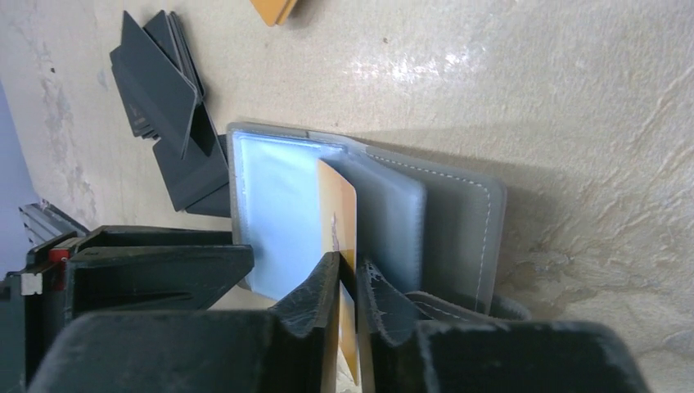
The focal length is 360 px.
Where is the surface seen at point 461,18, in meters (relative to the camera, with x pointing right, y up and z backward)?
(0.037, 0.062, -0.119)

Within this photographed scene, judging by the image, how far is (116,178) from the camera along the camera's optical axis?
1.098 ft

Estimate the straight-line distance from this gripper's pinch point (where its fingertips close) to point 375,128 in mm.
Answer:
58

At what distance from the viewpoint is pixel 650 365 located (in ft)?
0.372

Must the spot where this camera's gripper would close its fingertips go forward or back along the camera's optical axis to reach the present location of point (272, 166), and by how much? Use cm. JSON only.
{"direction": "forward", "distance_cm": 2.9}

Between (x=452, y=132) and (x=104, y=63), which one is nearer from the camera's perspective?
(x=452, y=132)

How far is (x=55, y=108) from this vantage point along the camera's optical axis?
0.385m

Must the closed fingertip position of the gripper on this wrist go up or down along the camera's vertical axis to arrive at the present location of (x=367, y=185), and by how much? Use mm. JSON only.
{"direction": "up", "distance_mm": 32}

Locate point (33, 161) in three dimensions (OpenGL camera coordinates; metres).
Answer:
(-0.454, 0.057, -0.498)

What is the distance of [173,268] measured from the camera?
175 mm

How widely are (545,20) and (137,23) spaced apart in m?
0.254

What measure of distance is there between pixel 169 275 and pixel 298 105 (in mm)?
105

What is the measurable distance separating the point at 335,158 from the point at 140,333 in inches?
5.06

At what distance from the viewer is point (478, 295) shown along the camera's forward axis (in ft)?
0.432

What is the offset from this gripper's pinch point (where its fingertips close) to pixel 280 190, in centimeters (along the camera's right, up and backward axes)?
(-3.5, 3.2, -3.1)

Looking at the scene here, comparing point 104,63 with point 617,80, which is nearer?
point 617,80

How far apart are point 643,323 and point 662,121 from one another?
0.063 m

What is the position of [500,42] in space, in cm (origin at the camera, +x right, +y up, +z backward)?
(4.8, 5.1, -11.4)

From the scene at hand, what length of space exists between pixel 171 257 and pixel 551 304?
0.550ft

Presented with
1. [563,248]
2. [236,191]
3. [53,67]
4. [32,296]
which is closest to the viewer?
[563,248]

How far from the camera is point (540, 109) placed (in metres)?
0.113

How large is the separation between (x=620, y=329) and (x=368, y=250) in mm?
89

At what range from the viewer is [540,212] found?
121 mm

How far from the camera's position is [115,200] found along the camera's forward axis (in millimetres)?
351

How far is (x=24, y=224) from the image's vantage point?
59.8 cm

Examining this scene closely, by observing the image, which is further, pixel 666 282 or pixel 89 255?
pixel 89 255

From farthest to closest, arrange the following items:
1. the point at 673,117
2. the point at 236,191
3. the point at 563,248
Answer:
the point at 236,191 > the point at 563,248 > the point at 673,117
